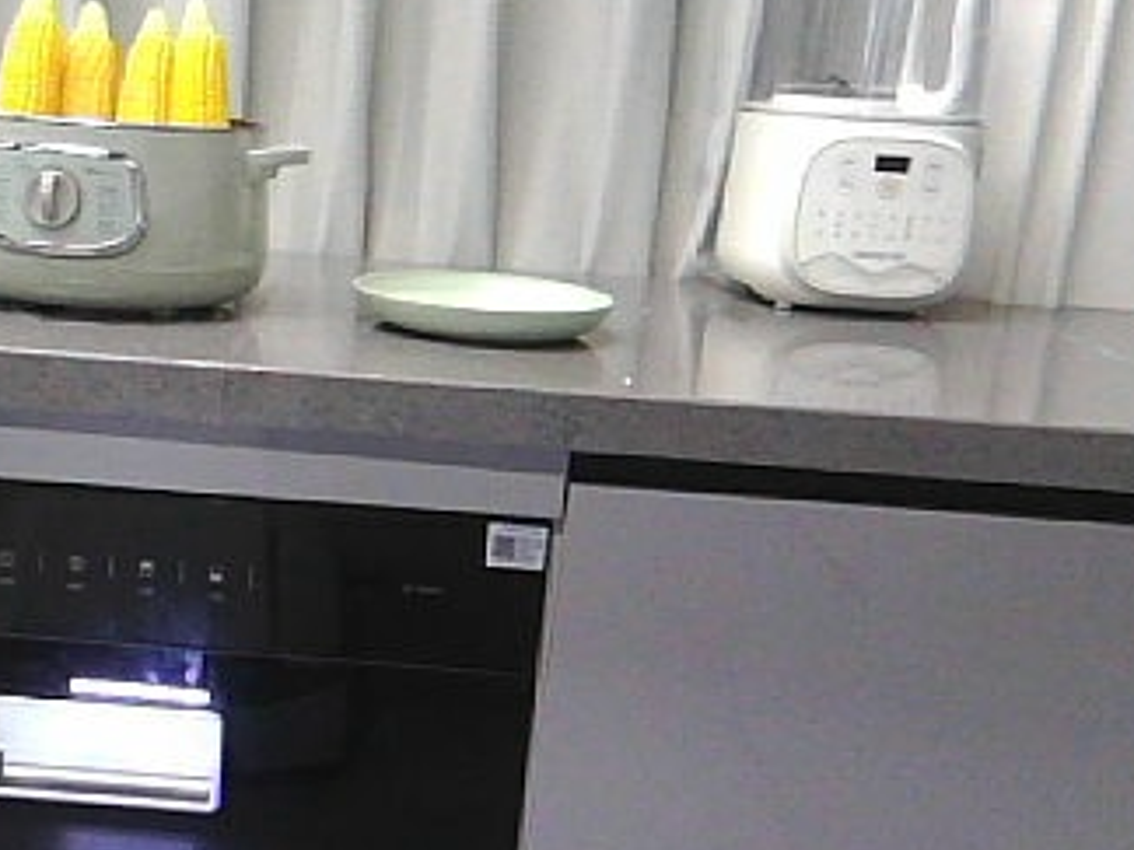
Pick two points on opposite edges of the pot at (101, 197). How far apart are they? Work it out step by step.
True size ≈ 12.3 cm
Edge pixels: (93, 305), (107, 123)
Apparent size = √((107 − 93)² + (305 − 123)²) = 183 px
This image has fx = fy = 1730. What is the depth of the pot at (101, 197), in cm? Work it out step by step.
Distance = focal length × true size ÷ apparent size = 1730 × 12.3 ÷ 183 = 116.3 cm
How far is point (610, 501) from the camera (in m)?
1.129
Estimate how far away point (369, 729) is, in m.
1.194
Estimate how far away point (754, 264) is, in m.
1.538
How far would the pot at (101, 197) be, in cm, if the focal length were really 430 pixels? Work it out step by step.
Distance = focal length × true size ÷ apparent size = 430 × 12.3 ÷ 183 = 28.9 cm
